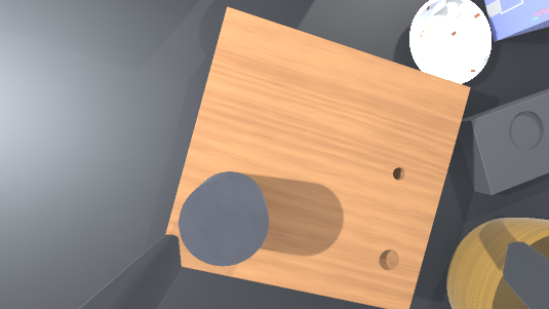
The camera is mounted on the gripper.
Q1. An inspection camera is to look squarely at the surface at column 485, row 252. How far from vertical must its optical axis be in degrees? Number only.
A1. 85

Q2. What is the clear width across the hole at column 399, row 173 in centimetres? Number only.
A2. 1.0

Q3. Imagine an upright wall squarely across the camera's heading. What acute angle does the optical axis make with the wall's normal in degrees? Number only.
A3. 85

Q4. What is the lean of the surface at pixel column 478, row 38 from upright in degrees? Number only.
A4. 43

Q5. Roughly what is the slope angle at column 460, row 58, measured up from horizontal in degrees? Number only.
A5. 1

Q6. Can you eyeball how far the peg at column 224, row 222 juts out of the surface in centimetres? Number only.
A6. 4.8

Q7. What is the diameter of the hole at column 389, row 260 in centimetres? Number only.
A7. 1.7

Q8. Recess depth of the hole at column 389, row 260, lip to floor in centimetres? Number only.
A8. 0.7

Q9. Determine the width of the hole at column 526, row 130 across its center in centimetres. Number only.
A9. 3.5

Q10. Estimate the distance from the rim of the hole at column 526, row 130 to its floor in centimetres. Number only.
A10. 0.3

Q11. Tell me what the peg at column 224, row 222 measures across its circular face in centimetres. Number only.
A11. 5.3

